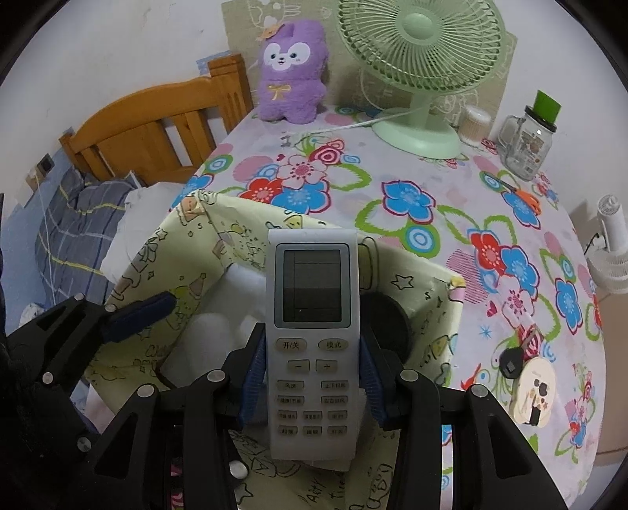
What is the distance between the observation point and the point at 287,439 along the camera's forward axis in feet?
0.31

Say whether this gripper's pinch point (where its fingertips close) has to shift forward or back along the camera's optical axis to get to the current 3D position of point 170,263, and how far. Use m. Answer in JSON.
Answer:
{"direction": "forward", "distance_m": 0.028}

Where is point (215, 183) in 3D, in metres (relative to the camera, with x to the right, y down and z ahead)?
(-0.139, -0.123, 0.315)

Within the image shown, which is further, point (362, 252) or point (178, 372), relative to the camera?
point (178, 372)

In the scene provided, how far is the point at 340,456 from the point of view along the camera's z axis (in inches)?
3.66

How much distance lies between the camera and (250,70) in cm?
38.7

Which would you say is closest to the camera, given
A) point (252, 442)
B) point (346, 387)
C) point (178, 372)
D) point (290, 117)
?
point (346, 387)

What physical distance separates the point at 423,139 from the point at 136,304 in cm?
42.3

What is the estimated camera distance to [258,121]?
41.1cm

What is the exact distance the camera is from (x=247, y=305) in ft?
0.69

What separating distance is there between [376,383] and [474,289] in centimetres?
19.8

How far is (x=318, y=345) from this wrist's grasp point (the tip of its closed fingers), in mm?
24

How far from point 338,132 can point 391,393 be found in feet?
1.34

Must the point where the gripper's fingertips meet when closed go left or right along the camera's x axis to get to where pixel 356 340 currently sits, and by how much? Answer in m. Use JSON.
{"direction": "right", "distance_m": 0.019}

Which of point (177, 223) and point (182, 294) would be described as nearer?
point (177, 223)

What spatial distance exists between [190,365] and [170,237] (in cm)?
11.1

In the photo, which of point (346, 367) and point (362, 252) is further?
point (362, 252)

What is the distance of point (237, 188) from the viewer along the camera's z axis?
0.30 metres

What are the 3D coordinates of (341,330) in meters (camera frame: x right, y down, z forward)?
(0.013, 0.028, 0.107)

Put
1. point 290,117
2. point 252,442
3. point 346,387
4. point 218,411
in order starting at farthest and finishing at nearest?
point 290,117 > point 252,442 > point 346,387 > point 218,411

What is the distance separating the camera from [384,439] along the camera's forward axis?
0.10 metres

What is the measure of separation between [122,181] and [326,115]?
0.75 meters

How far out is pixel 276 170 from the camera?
31.7cm

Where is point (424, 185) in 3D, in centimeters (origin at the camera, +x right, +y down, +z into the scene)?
(15.4, -11.4, 29.2)

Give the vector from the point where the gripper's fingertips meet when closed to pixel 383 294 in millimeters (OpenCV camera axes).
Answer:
(44, -21, 17)

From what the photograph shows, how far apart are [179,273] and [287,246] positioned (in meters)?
0.11

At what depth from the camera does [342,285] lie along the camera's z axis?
0.374 ft
